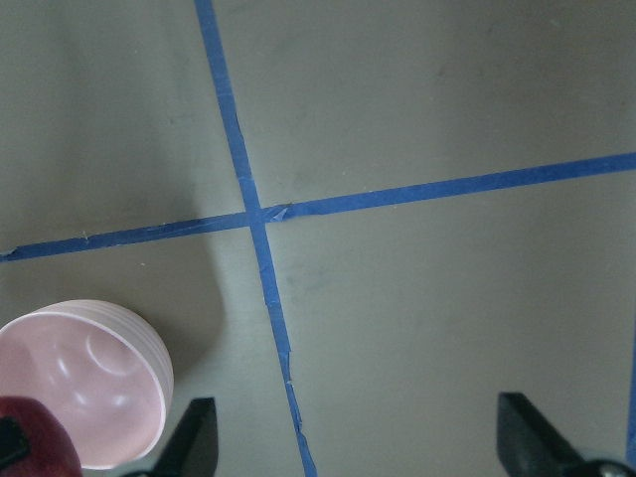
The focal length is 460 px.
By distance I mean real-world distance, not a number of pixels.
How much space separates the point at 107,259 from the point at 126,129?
9.2 cm

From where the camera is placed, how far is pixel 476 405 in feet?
1.067

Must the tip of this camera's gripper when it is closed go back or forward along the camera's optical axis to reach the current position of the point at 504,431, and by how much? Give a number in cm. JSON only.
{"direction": "back", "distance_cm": 2.0}

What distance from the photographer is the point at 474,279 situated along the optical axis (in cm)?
29.4

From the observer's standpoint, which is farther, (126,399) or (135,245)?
(126,399)

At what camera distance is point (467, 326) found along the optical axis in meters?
0.305

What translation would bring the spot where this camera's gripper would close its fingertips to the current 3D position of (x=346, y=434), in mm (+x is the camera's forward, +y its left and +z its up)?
(186, -8, -88)

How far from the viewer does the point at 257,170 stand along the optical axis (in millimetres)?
285

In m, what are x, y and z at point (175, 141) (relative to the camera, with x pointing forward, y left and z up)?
(0.284, 0.089, 0.061)

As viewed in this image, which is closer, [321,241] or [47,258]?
[321,241]

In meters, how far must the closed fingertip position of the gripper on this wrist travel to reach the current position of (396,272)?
0.147

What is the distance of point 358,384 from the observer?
32.9 centimetres

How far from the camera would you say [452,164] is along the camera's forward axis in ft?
0.893

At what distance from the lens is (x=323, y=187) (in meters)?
0.285

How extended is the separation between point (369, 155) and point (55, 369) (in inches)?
10.88

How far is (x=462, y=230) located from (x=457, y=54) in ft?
0.334

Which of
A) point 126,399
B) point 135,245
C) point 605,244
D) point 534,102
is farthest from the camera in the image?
point 126,399

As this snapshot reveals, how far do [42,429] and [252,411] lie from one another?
0.502 feet

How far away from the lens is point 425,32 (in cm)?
25.0

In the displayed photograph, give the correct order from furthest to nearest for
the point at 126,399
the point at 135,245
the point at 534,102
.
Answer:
1. the point at 126,399
2. the point at 135,245
3. the point at 534,102

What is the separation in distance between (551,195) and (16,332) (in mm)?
338

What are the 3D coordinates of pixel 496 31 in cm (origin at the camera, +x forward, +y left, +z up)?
(24.7, -9.5, 11.2)

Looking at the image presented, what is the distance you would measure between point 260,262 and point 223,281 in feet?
0.101

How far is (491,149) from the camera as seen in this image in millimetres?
267

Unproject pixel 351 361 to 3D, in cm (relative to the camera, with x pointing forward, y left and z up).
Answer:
(32.4, -2.2, -8.5)

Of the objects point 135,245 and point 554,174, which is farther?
point 135,245

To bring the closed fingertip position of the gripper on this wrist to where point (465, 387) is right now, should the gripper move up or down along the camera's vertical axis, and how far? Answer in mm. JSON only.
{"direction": "down", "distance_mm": 44}
